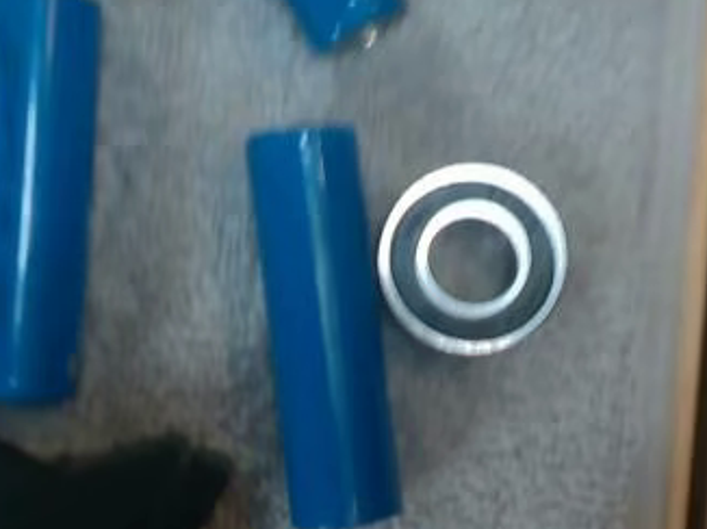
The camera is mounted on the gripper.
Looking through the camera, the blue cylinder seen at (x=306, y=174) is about 20.3 cm away.
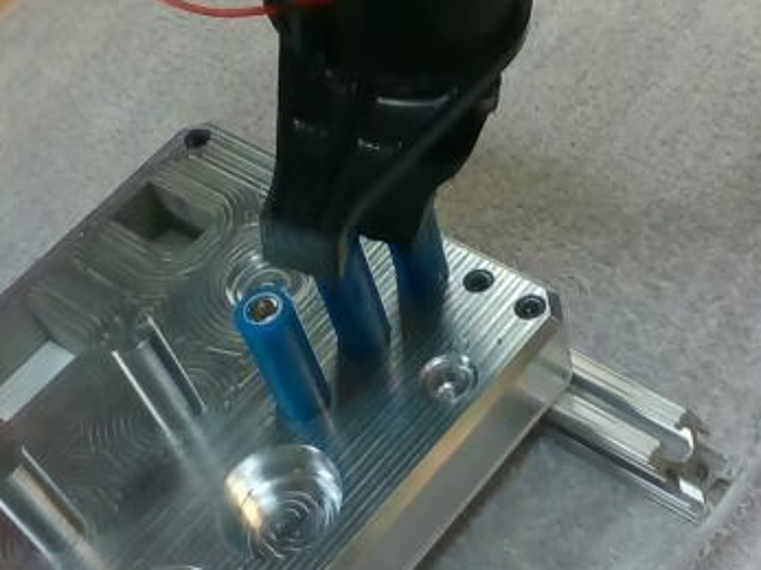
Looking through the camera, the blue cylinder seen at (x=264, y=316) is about 39.5 cm away.
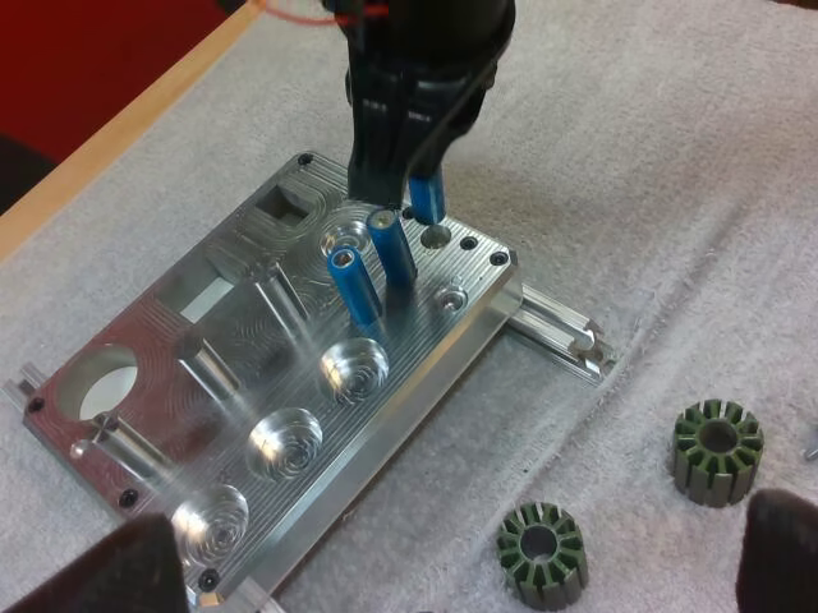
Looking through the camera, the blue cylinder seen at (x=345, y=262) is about 39.6 cm away.
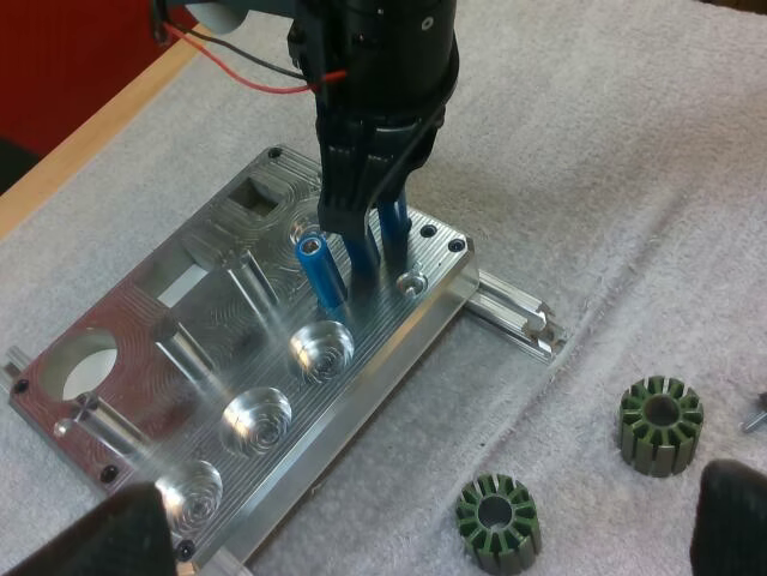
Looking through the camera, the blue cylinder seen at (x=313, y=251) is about 39.2 cm away.
